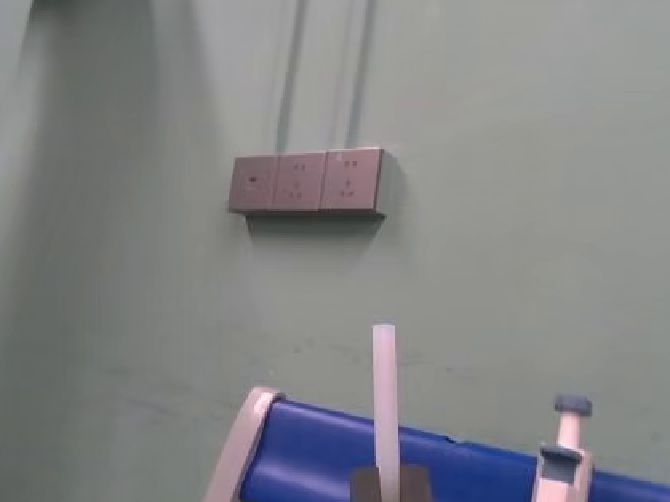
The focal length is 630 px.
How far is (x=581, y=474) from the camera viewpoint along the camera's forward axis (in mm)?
299

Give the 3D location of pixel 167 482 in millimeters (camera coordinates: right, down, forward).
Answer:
(-270, 372, 1011)

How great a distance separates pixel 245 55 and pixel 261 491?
2.851ft

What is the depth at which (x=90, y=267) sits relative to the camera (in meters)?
1.234

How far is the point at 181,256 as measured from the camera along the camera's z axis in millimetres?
1096

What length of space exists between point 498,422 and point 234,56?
2.509 ft

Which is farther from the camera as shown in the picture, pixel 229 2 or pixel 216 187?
pixel 229 2

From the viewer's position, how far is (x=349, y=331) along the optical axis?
87.6cm

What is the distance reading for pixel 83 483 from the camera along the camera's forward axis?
44.19 inches

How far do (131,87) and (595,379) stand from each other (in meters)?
1.026

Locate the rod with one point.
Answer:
[384, 411]

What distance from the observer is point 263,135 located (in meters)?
1.043

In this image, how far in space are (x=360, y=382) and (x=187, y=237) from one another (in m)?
0.429

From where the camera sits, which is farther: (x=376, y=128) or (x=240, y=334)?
(x=240, y=334)

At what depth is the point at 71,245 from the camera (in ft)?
4.220

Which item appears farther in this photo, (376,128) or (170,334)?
(170,334)

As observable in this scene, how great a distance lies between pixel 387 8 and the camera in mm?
949

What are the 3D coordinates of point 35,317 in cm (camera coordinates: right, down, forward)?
(-61.6, 13.7, 130.6)
